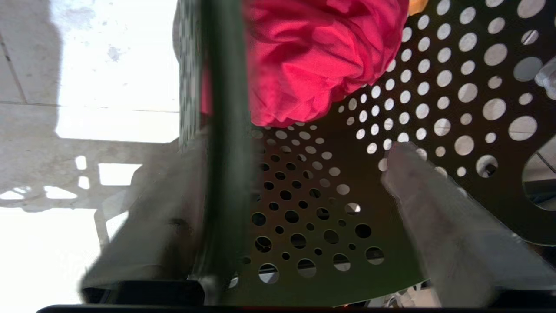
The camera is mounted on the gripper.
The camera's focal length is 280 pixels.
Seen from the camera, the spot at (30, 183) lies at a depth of 46.8cm.
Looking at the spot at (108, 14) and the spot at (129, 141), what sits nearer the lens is the spot at (108, 14).
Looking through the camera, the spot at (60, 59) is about 37.9cm away.
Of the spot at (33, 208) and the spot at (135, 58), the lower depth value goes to the spot at (135, 58).
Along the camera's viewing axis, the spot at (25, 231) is 51.9cm out.
